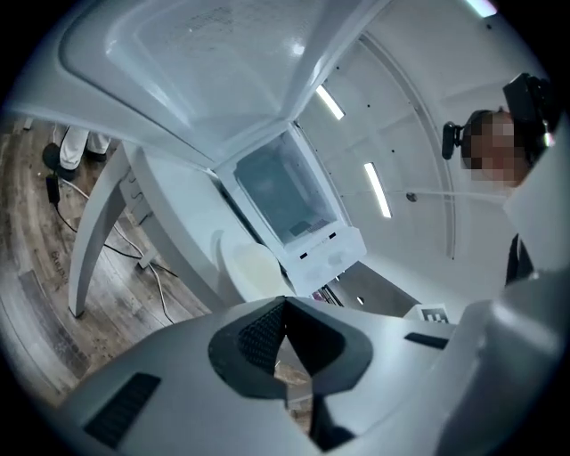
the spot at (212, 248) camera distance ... 0.13 m
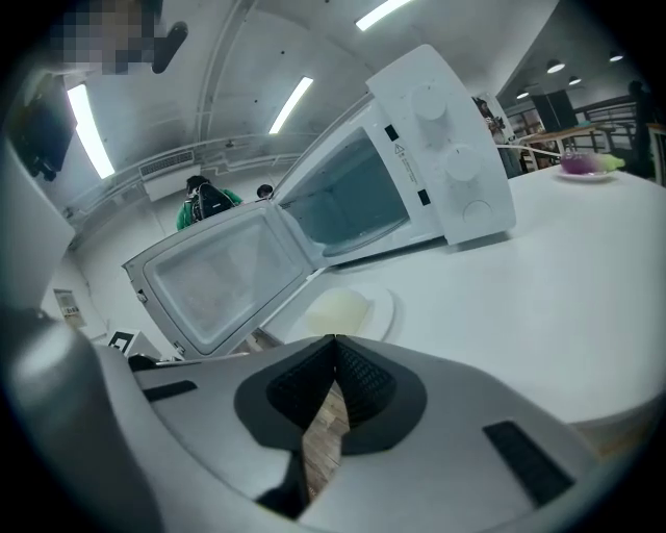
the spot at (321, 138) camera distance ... 0.23 m
